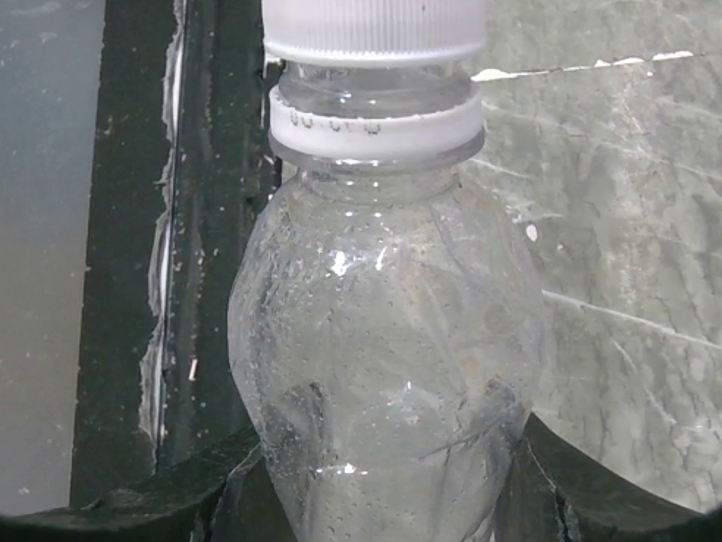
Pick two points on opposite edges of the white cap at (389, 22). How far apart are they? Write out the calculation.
Physical size ≈ 2.8 cm
Edge pixels: (264, 22), (485, 22)
Size in pixels = 485 - 264 = 221 px
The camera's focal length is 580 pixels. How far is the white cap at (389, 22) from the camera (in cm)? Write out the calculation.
Depth = focal length * physical size / size in pixels = 580 * 2.8 / 221 = 7.3 cm
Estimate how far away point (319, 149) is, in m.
0.075
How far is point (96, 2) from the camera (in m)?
0.356
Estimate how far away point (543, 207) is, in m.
0.282
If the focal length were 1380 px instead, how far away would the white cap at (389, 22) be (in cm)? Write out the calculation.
Depth = focal length * physical size / size in pixels = 1380 * 2.8 / 221 = 17.5 cm
